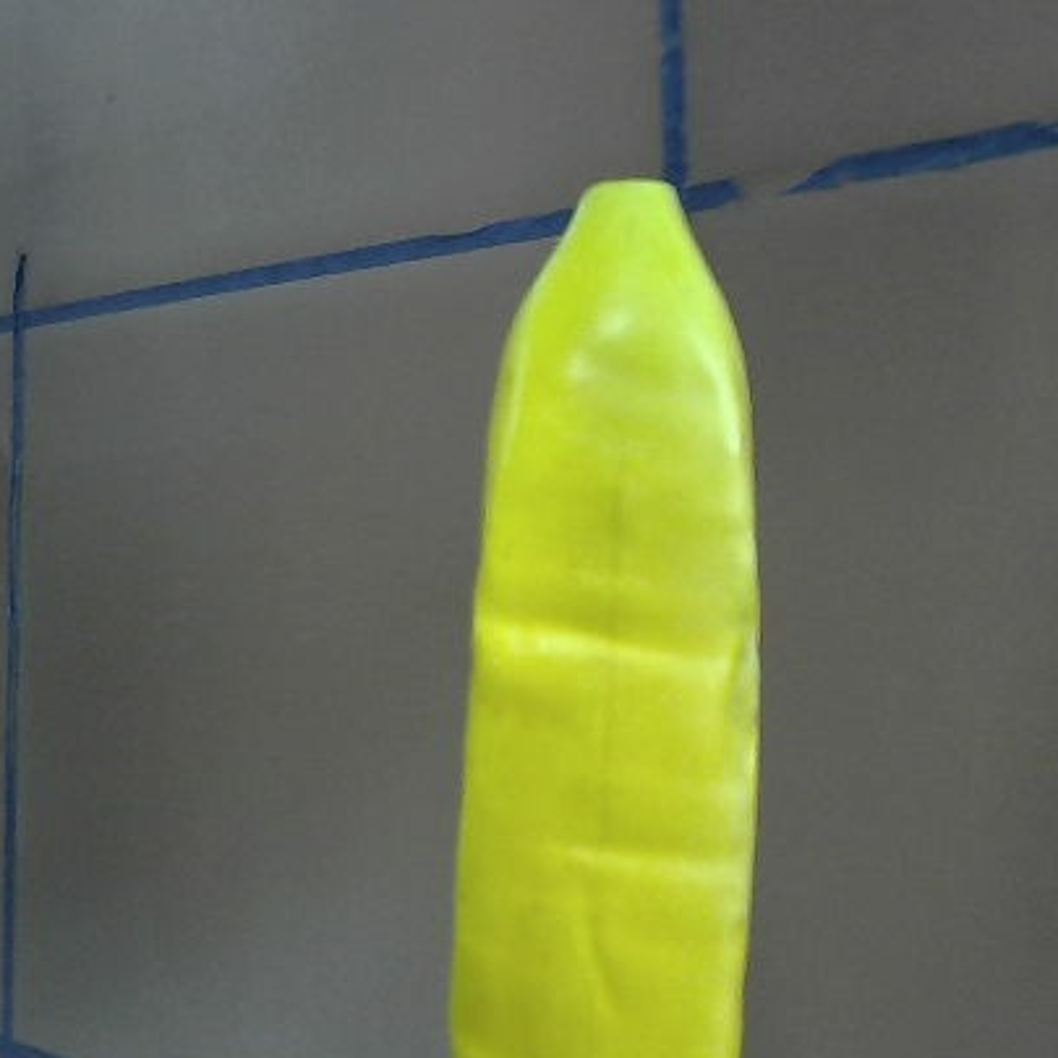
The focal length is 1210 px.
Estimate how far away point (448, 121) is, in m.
0.51
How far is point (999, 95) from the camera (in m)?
0.39
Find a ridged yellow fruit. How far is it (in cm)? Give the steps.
Pixel: (609, 808)
Edge pixels: (473, 650), (755, 666)
Apparent size = sqrt((755 - 473)^2 + (666 - 650)^2) = 282 px
Real size ≈ 2.9 cm
Distance from the camera = focal length * real size / apparent size = 1210 * 2.9 / 282 = 12.4 cm
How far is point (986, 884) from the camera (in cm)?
37.7
